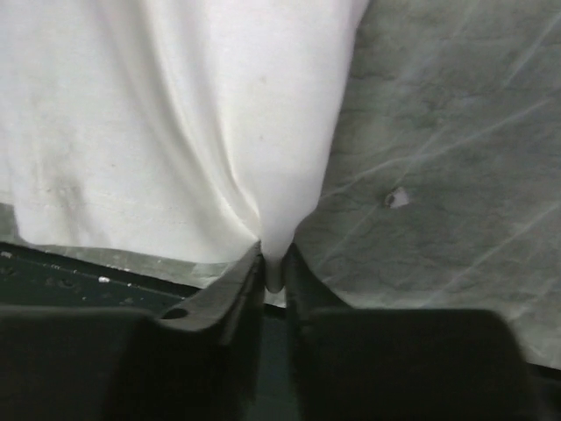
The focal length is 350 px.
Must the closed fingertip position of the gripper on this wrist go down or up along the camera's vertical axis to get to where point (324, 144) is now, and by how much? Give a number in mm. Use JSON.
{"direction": "up", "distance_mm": 41}

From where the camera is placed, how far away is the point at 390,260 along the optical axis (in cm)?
14.8

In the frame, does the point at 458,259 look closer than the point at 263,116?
No

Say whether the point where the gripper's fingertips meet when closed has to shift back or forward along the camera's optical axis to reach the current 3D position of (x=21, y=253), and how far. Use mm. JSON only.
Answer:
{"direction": "forward", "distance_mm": 26}

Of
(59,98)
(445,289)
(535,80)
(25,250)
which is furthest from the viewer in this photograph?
(25,250)

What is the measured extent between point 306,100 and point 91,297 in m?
0.155

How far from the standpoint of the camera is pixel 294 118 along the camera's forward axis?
0.390 ft

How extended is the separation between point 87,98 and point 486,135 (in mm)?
142

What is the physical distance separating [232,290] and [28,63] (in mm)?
112

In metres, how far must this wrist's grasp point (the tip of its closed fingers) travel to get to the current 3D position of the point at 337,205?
0.034

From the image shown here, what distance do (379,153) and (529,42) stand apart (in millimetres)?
53

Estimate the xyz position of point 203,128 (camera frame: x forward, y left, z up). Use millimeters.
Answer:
(124, 30, 29)

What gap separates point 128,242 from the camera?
0.528ft

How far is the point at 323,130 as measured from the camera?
120 millimetres

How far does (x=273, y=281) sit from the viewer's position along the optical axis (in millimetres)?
151

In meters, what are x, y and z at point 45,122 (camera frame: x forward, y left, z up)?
(0.133, 0.095, 0.034)

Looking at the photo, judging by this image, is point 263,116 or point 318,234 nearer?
point 263,116

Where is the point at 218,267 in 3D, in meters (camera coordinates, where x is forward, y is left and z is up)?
(0.163, 0.032, -0.027)

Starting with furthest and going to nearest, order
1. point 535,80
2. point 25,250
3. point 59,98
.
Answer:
1. point 25,250
2. point 59,98
3. point 535,80

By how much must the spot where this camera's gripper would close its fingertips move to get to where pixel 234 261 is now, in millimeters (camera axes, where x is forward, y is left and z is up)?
(9, 19, -6)

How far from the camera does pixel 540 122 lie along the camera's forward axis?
4.37 inches

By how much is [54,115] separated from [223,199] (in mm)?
72

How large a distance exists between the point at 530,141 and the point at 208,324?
0.118m

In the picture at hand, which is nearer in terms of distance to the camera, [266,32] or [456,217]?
[266,32]

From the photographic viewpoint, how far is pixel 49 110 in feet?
0.428

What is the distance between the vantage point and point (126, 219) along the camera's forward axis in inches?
6.04

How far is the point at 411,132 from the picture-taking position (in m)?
0.118
